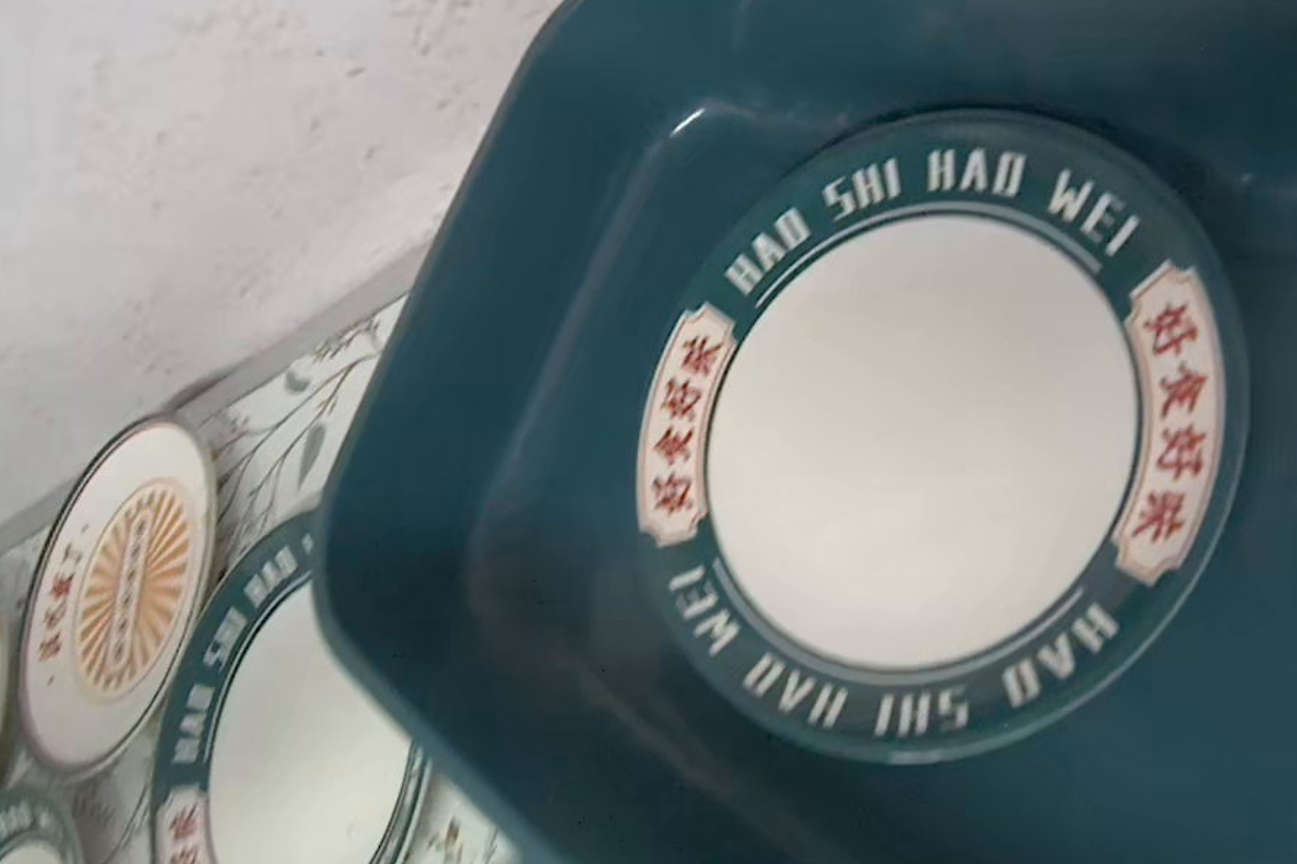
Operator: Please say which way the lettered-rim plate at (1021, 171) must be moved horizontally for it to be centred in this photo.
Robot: left
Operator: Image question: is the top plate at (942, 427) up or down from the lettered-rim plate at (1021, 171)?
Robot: down
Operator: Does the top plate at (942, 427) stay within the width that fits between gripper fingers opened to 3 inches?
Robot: no
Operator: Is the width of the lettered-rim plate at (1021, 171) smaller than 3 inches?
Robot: no
